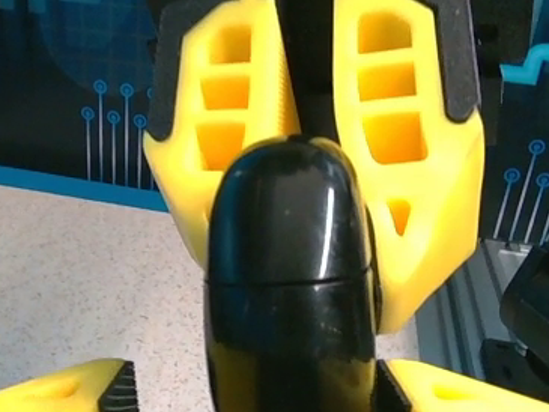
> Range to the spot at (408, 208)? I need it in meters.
around 0.099 meters
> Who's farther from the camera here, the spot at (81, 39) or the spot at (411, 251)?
the spot at (81, 39)
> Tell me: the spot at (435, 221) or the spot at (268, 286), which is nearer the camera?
the spot at (268, 286)
